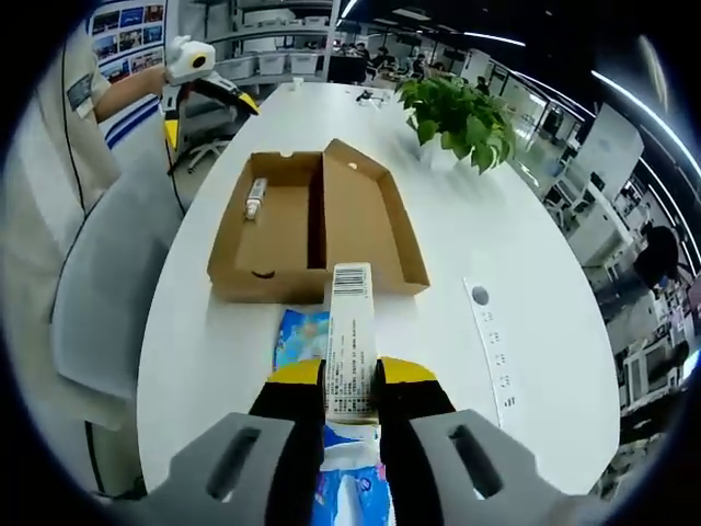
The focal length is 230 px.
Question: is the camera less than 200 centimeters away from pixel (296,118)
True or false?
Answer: true

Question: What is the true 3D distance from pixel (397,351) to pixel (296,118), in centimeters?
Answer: 86.8 centimeters

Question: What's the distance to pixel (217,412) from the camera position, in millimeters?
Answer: 217 millimeters

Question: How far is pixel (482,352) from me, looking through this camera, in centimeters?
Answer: 31.8 centimeters

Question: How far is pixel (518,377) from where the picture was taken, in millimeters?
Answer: 291 millimeters

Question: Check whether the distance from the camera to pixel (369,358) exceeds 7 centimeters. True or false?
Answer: true

